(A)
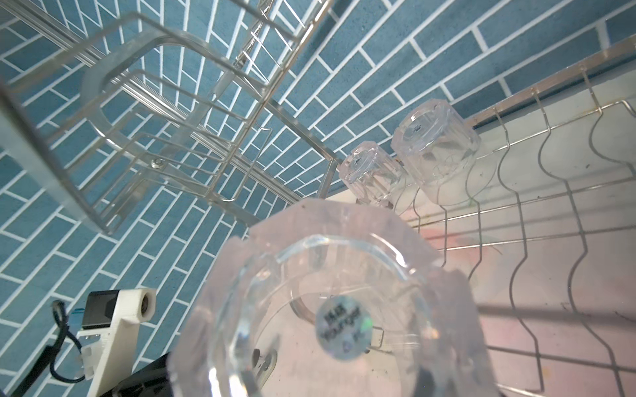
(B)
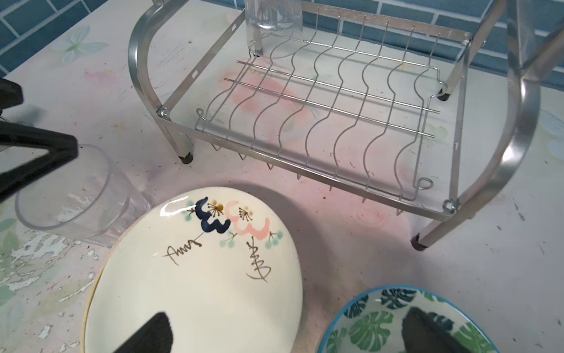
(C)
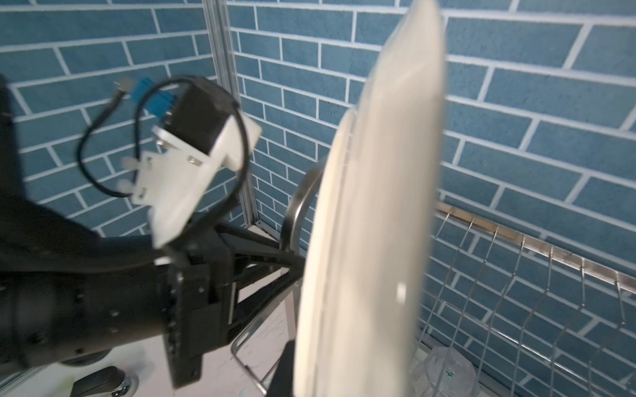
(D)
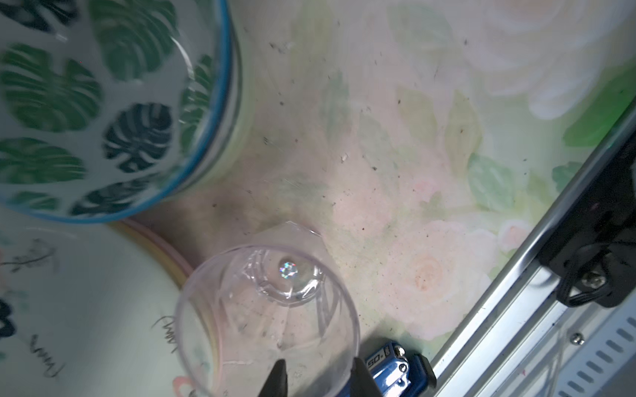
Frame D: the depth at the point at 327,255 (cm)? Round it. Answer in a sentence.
The camera sees the point at 327,255 at a depth of 19 cm.

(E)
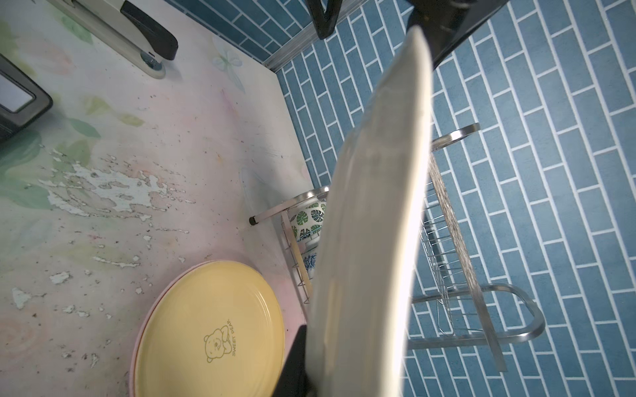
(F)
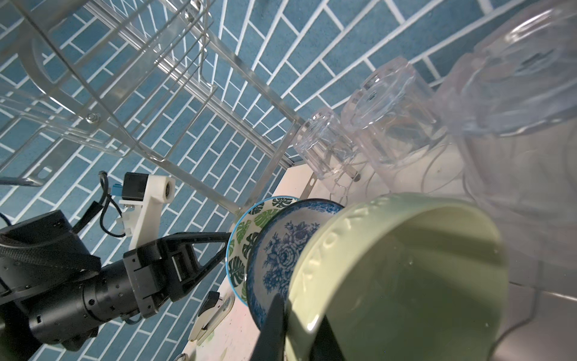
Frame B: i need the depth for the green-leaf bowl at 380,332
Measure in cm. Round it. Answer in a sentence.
The distance between the lens and the green-leaf bowl at 380,332 is 18 cm.

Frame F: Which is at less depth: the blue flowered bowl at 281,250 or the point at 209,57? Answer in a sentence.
Of the two, the blue flowered bowl at 281,250 and the point at 209,57, the one nearest the camera is the blue flowered bowl at 281,250.

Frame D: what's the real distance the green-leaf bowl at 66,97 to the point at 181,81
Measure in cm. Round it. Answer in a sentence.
As the crow flies, the green-leaf bowl at 66,97 to the point at 181,81 is 6 cm.

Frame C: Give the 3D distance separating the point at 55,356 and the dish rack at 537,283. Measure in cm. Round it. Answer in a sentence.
Going straight from the point at 55,356 to the dish rack at 537,283 covers 49 cm.

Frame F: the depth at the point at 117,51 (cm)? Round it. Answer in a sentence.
From the lens, the point at 117,51 is about 57 cm away.

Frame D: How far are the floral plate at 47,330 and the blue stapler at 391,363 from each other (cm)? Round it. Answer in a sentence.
The distance separating the floral plate at 47,330 and the blue stapler at 391,363 is roughly 26 cm.

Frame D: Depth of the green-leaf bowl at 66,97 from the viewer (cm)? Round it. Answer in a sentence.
Relative to the camera, the green-leaf bowl at 66,97 sits at a depth of 13 cm.

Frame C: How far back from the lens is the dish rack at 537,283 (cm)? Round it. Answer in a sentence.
As far as I can tell, the dish rack at 537,283 is 36 cm from the camera.

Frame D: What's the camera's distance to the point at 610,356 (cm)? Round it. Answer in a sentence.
Along the camera's viewing axis, the point at 610,356 is 20 cm out.

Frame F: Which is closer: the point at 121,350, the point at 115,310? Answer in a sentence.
Of the point at 121,350 and the point at 115,310, nearest the camera position is the point at 115,310.

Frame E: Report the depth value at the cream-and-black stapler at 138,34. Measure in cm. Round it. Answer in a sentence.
The cream-and-black stapler at 138,34 sits 30 cm from the camera.

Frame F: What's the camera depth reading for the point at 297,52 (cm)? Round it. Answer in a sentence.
In camera coordinates, the point at 297,52 has a depth of 35 cm.

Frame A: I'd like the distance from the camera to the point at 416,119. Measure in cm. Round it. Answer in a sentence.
The distance from the camera to the point at 416,119 is 25 cm.

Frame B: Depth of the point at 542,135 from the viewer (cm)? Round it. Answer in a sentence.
The camera is separated from the point at 542,135 by 33 cm.

